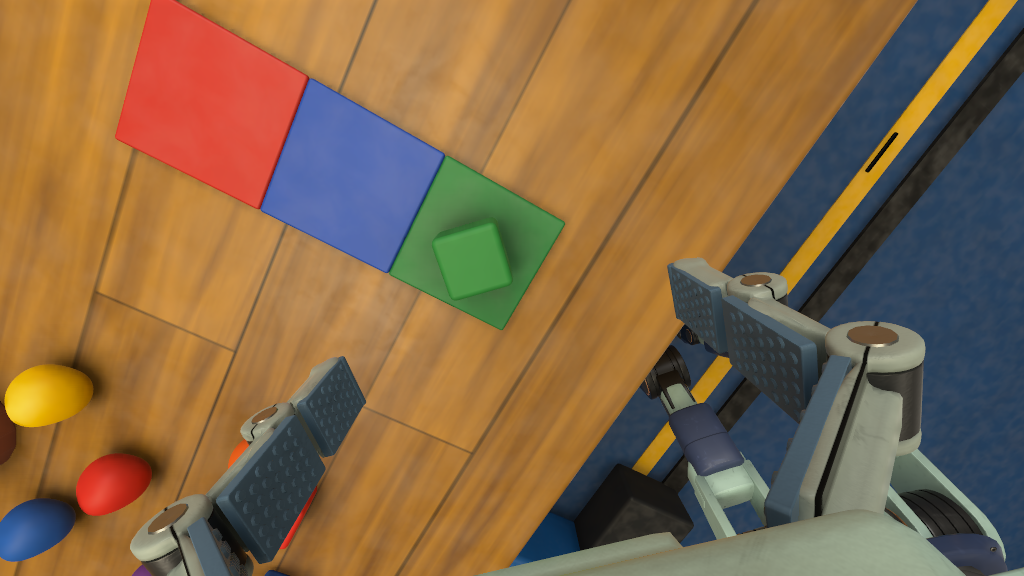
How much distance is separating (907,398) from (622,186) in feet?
1.076

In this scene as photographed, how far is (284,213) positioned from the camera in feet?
1.231

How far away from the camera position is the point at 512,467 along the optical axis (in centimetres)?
47.8

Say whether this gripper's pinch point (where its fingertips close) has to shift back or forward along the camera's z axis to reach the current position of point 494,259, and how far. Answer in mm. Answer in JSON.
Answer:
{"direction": "forward", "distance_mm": 181}

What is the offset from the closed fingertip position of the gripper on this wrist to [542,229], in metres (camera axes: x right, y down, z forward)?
(0.031, -0.077, 0.220)

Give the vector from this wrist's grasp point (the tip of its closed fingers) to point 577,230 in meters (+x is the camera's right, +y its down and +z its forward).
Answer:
(0.066, -0.077, 0.227)

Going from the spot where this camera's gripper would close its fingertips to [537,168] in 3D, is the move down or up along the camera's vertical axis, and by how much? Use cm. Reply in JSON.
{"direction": "up", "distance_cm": 13.3}

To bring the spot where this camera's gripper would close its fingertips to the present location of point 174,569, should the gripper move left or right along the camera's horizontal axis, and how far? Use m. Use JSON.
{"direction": "left", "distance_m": 0.076}

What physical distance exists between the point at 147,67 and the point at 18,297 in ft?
0.894

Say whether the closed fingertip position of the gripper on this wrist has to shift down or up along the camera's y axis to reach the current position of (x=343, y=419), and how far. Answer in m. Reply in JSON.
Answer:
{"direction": "down", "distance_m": 0.031}

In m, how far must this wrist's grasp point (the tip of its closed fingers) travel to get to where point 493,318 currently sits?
0.246

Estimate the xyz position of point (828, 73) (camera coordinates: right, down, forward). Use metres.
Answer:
(0.287, -0.194, 0.363)

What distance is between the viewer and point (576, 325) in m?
0.427

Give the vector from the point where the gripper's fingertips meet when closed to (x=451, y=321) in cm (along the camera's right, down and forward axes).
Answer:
(-6.2, 1.5, 25.1)

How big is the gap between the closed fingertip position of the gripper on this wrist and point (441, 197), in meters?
0.241

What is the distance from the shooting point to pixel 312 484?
130 millimetres

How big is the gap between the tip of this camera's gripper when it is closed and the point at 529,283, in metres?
0.238

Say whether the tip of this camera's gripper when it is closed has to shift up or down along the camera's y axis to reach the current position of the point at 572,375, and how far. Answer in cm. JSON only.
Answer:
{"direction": "down", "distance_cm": 7.7}

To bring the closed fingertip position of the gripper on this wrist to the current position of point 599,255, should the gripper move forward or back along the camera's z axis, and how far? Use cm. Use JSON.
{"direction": "forward", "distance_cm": 23.6}

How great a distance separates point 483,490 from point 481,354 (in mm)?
183
